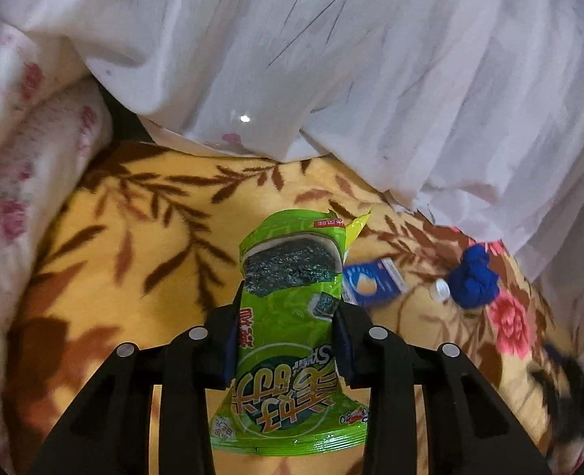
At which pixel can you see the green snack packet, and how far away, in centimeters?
[288, 309], 8.7 centimeters

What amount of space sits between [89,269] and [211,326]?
185 millimetres

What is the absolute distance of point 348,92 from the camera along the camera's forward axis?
11.95 inches

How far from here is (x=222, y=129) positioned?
0.295 metres

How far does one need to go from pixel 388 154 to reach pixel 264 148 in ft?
0.596

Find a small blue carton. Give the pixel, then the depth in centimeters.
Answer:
(372, 284), 24.9 centimeters

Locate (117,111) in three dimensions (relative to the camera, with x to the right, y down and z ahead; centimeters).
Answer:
(-28.2, -20.1, 28.5)

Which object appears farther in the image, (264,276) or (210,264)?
(210,264)

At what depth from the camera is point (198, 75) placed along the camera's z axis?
0.710 ft

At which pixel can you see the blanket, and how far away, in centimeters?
(127,248), 20.6 centimeters

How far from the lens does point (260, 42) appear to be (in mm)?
209

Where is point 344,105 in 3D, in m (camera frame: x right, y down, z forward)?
(0.078, -0.193, 0.321)

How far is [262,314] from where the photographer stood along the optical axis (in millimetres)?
86

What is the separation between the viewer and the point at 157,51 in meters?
0.164

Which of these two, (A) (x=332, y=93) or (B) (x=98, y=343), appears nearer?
(B) (x=98, y=343)

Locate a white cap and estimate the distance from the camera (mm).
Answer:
(441, 288), 305 mm

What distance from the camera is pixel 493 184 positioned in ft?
1.128

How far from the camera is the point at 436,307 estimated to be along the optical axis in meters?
0.297

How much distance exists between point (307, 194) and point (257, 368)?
304 millimetres

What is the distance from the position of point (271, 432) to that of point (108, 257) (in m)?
0.215
